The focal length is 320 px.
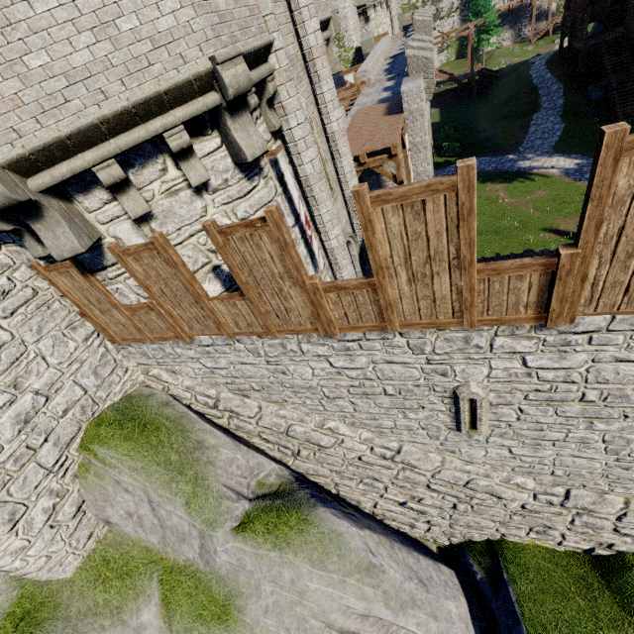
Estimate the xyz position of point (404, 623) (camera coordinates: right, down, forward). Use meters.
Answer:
(1.96, 6.85, 7.09)

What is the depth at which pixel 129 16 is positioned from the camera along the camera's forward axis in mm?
3734

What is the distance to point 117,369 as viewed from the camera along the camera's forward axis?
287 inches

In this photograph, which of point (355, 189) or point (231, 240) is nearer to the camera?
point (355, 189)

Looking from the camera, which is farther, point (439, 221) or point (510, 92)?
point (510, 92)

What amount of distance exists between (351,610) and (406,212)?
8.27 metres

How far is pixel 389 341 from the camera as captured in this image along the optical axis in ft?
16.2

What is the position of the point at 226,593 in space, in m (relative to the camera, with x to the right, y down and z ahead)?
(-1.87, 5.70, 6.53)

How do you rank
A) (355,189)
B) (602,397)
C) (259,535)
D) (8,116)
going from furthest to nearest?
(259,535) → (602,397) → (8,116) → (355,189)

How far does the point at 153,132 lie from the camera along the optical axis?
4.42 metres

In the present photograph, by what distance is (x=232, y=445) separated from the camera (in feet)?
25.0

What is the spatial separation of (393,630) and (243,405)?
20.2 feet

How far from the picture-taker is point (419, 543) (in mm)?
10359

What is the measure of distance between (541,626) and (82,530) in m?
10.4

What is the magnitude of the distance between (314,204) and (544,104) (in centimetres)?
3865

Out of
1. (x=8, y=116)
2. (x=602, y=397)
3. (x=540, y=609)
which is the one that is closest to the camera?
(x=8, y=116)

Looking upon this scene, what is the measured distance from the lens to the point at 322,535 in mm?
6914

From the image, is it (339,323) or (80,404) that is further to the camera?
(80,404)

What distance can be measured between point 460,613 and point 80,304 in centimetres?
1161

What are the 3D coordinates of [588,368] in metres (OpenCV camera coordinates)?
(3.75, 0.70, 4.37)

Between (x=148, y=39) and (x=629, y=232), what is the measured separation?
18.9ft

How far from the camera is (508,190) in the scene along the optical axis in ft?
84.6

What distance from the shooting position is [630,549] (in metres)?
7.53
